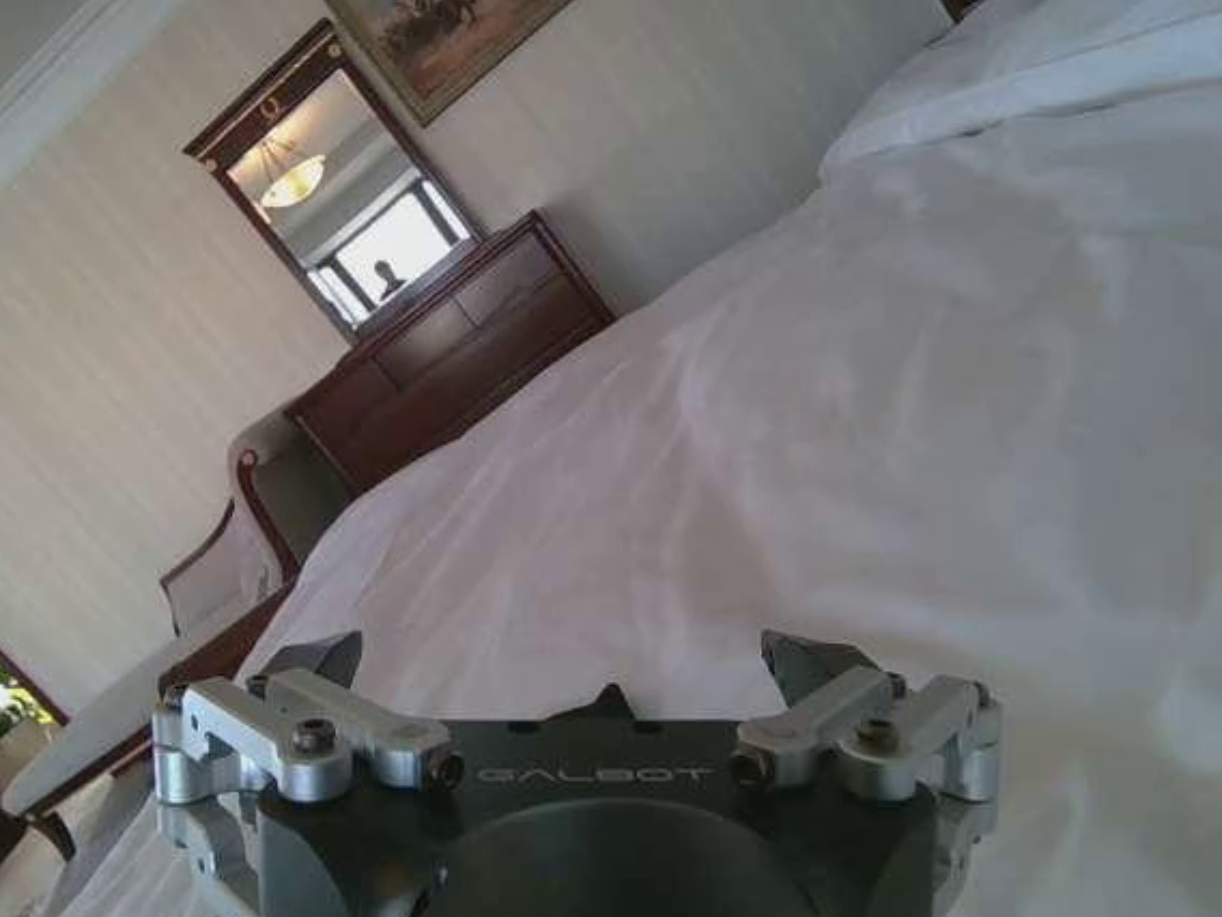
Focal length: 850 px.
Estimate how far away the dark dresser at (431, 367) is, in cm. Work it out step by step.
Actual size ~ 112.7 cm
Endpoints: (321, 449), (573, 262)
Size in the image = sqrt((573 - 321)**2 + (449 - 262)**2) = 314 px
Depth = focal length * actual size / size in the image = 850 * 112.7 / 314 = 305.1 cm
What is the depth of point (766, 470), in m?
0.500
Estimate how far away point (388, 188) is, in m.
3.233
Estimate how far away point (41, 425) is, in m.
3.645
